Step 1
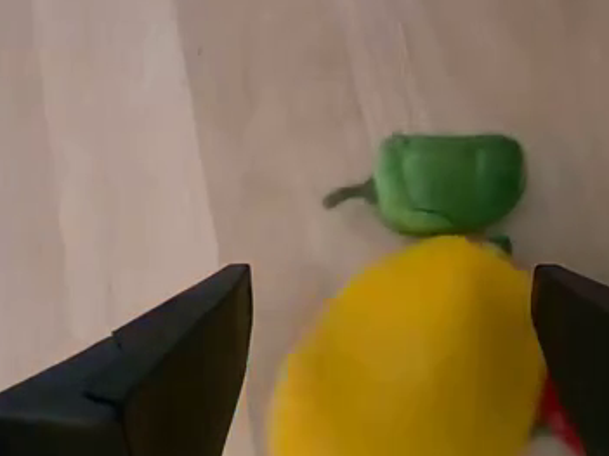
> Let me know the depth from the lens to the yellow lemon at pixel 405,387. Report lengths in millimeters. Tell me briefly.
103 mm.
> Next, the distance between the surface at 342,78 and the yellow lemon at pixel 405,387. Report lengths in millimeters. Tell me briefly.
The distance is about 87 mm.
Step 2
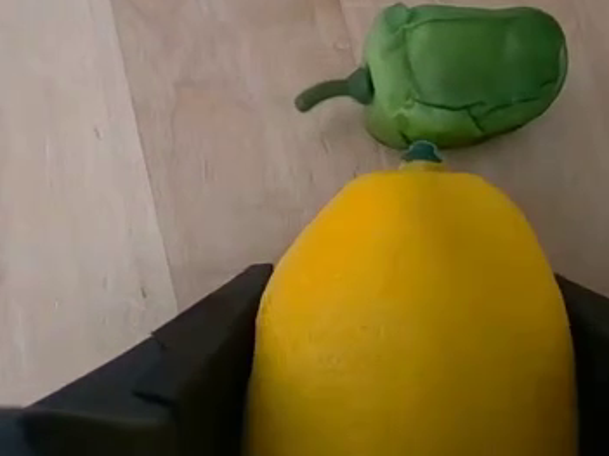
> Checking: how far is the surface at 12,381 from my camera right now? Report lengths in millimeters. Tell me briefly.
Estimated at 118 mm.
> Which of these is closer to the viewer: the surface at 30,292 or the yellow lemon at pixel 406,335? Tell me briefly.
the yellow lemon at pixel 406,335
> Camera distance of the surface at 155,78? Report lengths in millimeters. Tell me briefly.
I'd say 117 mm.
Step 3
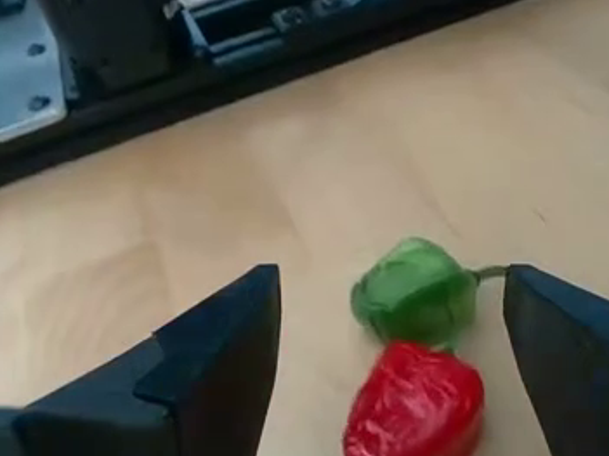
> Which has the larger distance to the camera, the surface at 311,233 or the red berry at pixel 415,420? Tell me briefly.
The surface at 311,233, it's more distant.
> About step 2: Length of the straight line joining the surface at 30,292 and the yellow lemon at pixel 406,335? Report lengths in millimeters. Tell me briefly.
Close to 84 mm.
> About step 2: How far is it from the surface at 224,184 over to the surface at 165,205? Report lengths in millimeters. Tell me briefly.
I'd say 13 mm.
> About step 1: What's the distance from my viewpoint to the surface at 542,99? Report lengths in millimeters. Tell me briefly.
It's about 140 mm away.
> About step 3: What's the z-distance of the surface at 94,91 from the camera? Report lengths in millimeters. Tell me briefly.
Close to 235 mm.
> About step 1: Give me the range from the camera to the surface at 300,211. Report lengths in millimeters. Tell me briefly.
Depth: 152 mm.
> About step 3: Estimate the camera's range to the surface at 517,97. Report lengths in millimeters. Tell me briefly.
The camera is 212 mm from the surface at 517,97.
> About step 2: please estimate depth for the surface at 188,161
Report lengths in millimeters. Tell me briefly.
116 mm.
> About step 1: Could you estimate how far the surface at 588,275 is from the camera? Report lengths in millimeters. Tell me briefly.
Estimated at 134 mm.
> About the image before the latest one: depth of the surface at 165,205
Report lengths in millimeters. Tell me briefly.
Around 116 mm.
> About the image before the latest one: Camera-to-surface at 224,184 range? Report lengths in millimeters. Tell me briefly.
115 mm or so.
